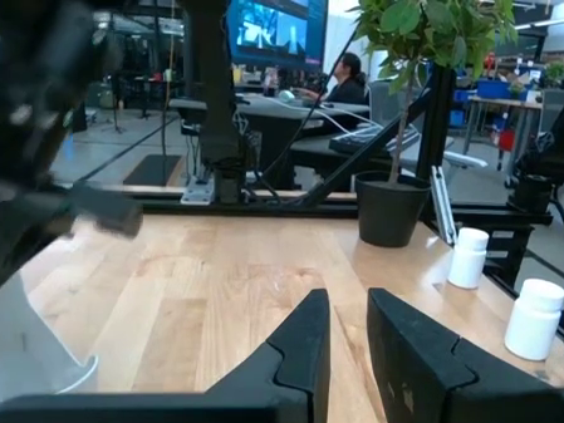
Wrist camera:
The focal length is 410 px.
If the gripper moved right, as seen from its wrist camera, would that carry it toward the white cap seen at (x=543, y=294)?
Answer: yes
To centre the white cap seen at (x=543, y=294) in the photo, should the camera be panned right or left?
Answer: right
